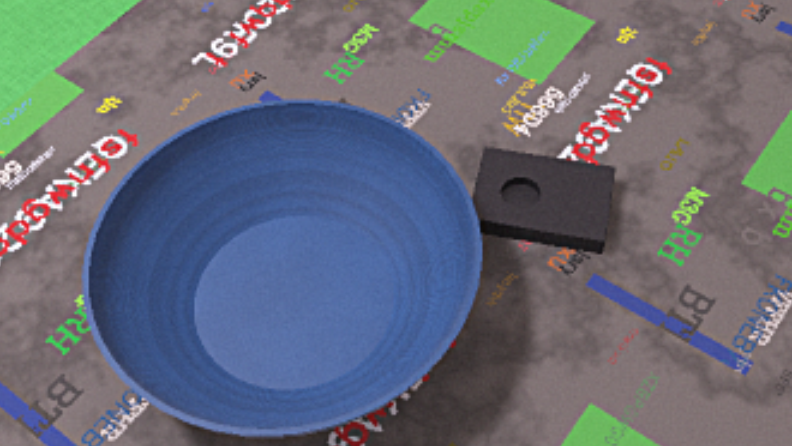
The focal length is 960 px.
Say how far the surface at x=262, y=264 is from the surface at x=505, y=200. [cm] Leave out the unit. 13
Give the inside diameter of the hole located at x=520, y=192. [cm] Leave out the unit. 2
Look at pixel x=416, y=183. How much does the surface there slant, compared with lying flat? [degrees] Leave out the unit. 52
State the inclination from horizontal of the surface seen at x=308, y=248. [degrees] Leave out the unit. 0
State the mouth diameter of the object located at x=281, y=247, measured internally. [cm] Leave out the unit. 17
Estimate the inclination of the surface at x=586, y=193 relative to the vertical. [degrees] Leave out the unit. 90
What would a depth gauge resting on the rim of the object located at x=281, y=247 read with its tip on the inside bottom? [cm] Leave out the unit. 4
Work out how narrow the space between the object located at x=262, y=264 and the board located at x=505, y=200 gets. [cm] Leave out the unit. 2
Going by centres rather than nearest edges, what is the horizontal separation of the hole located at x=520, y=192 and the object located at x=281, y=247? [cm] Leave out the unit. 13
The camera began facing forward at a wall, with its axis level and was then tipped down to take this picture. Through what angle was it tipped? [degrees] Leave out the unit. 55
